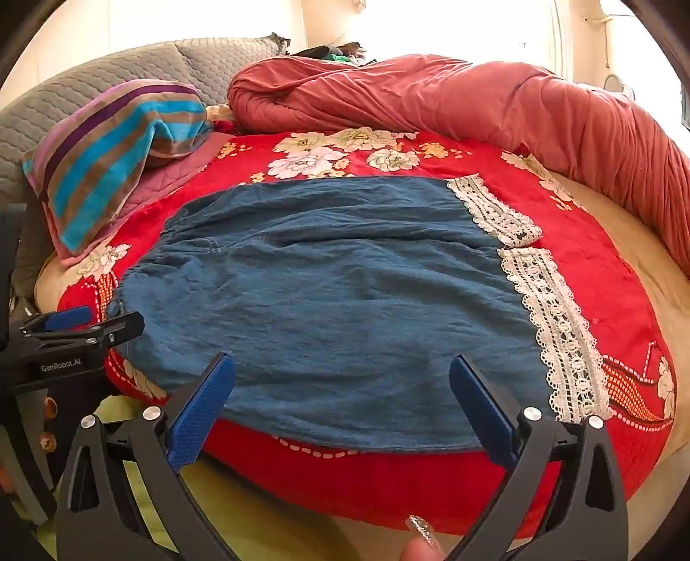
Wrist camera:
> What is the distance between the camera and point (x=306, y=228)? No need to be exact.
28 cm
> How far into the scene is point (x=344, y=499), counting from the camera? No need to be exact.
15 cm
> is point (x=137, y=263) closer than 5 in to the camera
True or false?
false
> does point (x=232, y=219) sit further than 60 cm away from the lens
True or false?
false
